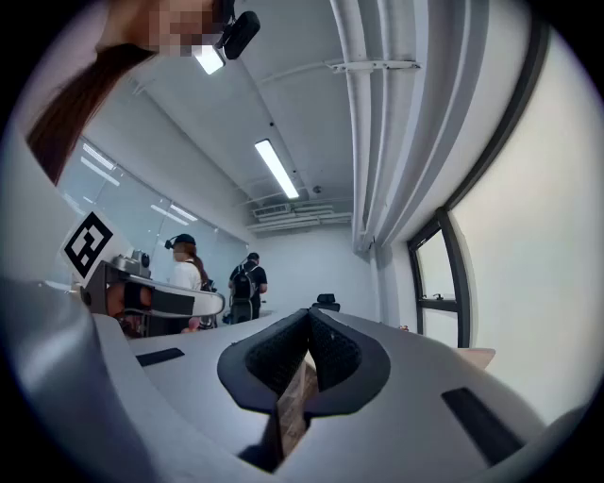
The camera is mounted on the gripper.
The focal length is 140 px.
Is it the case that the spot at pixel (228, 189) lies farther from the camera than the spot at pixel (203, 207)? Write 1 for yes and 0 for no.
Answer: 1
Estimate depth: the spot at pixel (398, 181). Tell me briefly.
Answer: The range from the camera to the spot at pixel (398, 181) is 1.16 m.
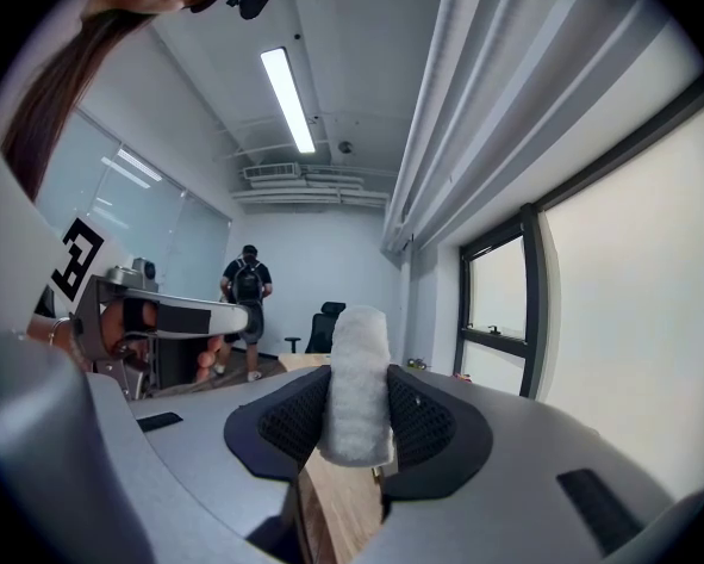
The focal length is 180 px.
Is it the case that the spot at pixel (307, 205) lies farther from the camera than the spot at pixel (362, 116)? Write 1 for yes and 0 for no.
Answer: 1
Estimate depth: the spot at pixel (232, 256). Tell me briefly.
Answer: The range from the camera to the spot at pixel (232, 256) is 2.93 m.
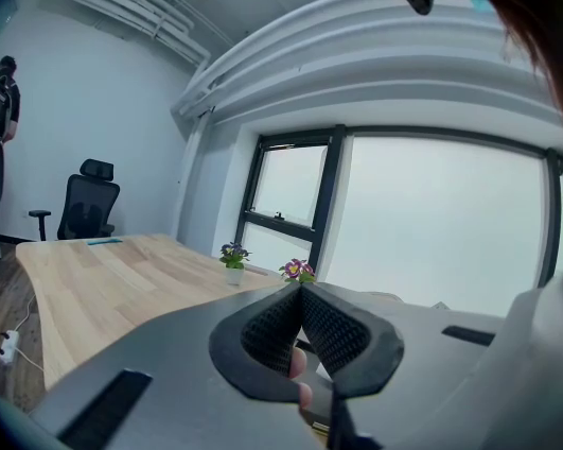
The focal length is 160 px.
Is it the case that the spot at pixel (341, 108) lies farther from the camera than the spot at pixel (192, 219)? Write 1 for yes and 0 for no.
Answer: 0
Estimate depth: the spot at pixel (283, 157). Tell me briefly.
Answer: The range from the camera to the spot at pixel (283, 157) is 1.46 m.
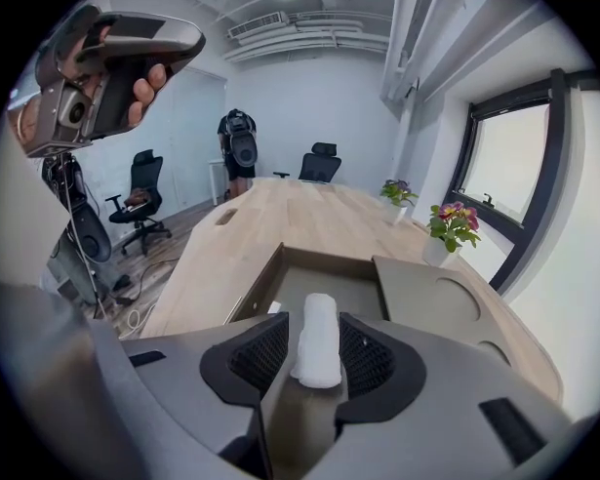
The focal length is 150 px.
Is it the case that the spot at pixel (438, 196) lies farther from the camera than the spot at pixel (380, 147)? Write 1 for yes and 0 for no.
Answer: 0
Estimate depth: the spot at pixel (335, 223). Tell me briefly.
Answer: The range from the camera to the spot at pixel (335, 223) is 0.39 m.
